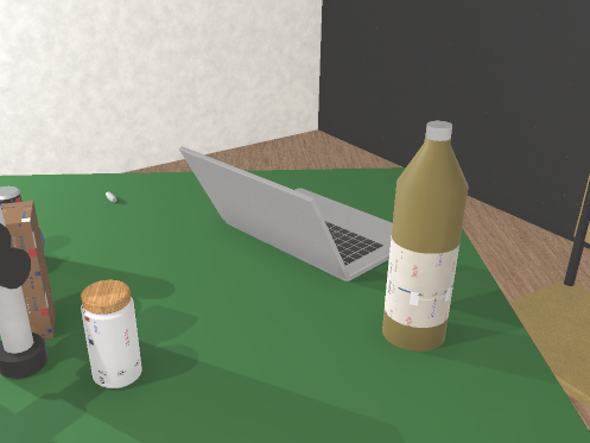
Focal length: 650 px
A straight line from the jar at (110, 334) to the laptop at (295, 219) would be 36.5 cm long.
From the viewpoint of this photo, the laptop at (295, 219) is 103.4 cm away.
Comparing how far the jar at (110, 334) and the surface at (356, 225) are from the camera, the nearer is the jar at (110, 334).
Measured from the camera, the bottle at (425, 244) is 85.1 cm away.
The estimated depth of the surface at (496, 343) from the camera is 94.5 cm.
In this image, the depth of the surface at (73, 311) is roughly 99.1 cm.
